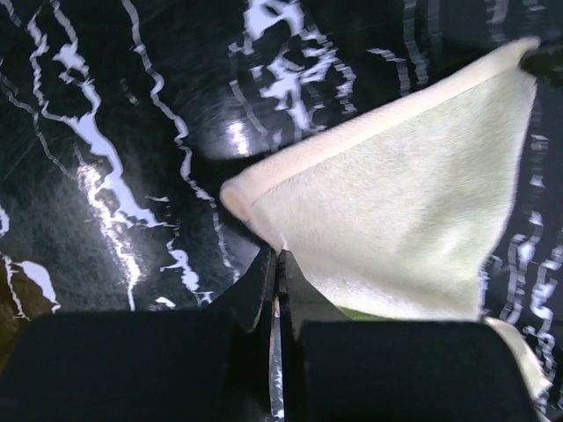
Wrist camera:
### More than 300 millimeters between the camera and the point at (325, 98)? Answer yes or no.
No.

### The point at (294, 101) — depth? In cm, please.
18.4 centimeters.

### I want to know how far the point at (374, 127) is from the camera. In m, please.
0.202 meters.

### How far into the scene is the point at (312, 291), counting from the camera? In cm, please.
9.4 centimeters.

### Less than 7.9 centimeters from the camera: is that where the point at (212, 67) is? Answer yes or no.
No.

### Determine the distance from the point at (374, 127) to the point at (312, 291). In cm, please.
13.7 centimeters.

